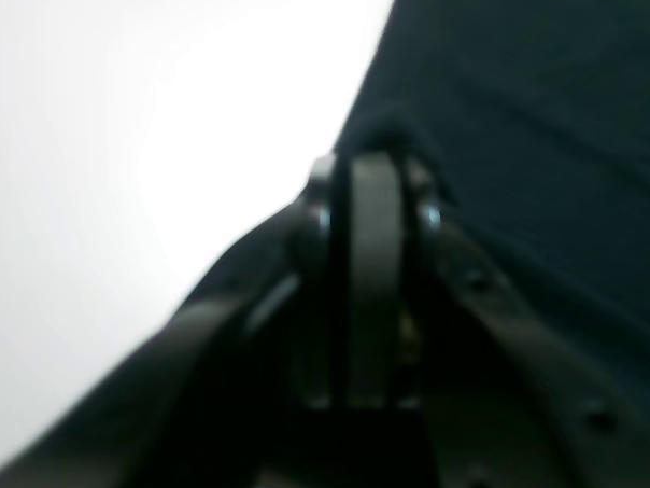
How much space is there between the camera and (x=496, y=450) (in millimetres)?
74

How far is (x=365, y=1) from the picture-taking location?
0.270 meters

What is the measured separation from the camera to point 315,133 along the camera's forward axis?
238mm

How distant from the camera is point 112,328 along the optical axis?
192 millimetres

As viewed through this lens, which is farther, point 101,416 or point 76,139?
point 76,139

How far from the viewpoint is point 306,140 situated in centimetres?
23.6

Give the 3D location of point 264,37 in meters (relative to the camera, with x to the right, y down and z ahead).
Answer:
(-0.026, -0.090, 0.253)

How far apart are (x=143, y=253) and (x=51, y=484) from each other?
0.516ft

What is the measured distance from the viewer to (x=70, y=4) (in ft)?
0.787

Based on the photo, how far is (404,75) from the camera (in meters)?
0.253

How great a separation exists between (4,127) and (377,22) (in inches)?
6.29

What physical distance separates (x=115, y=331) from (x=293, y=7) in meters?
0.161

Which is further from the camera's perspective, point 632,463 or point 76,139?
point 76,139

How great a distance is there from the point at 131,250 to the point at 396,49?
5.67 inches

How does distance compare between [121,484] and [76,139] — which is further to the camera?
[76,139]

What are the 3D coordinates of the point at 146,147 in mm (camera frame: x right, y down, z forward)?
(-66, -36, 221)

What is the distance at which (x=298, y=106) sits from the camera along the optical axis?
9.50 inches

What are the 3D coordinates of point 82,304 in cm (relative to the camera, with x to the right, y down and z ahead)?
(-7.8, 1.9, 19.4)

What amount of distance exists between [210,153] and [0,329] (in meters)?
0.092

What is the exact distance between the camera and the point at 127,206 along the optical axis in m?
0.210
